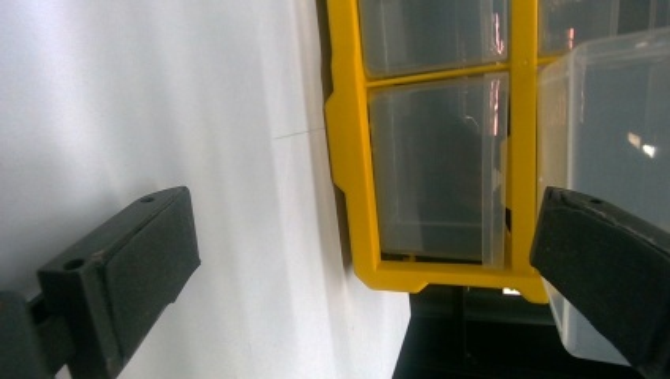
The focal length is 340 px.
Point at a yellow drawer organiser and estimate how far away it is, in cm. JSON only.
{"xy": [405, 275], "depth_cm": 22.5}
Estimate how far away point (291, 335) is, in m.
0.174
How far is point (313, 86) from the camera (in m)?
0.205
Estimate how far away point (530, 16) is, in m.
0.171
